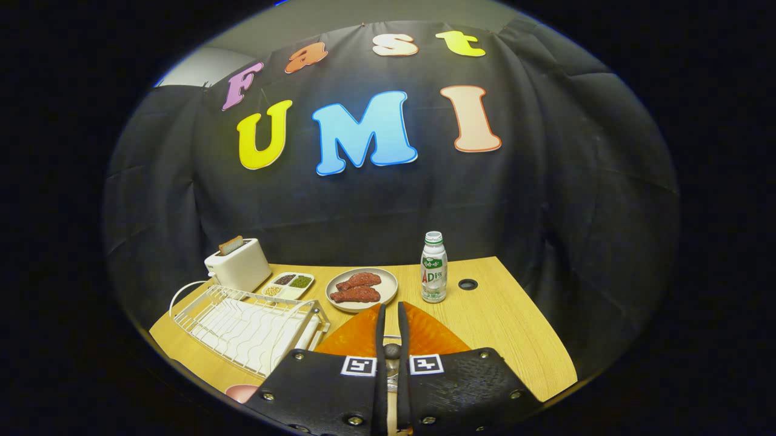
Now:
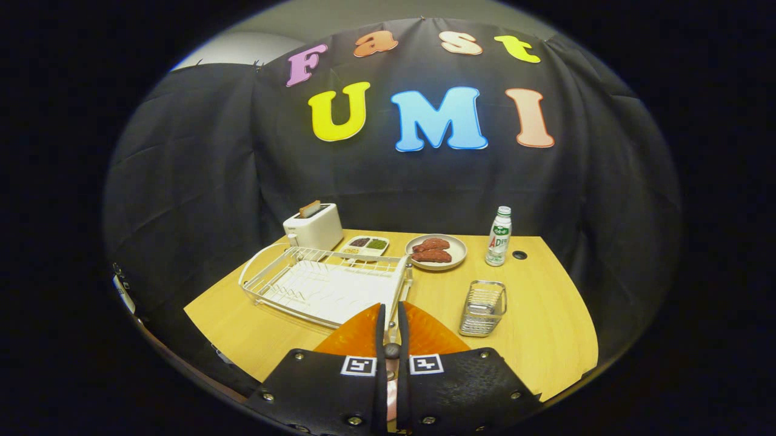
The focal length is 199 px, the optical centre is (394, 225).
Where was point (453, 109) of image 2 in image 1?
[376, 119]
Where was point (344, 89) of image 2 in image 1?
[268, 111]
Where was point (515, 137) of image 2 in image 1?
[453, 143]
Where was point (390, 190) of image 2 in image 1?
[314, 219]
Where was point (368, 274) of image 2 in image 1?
[286, 316]
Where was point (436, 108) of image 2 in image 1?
[358, 120]
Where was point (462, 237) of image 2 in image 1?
[397, 269]
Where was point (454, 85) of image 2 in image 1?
[380, 91]
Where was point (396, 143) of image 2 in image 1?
[316, 166]
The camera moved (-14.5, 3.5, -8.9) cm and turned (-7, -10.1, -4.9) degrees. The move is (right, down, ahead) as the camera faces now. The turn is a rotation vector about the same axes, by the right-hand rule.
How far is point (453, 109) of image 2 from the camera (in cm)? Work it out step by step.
In image 1: (376, 119)
Lens distortion: too large to triangulate
Depth ≈ 59.9 cm
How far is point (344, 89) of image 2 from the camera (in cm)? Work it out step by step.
In image 1: (268, 111)
Lens distortion: too large to triangulate
Depth ≈ 66.0 cm
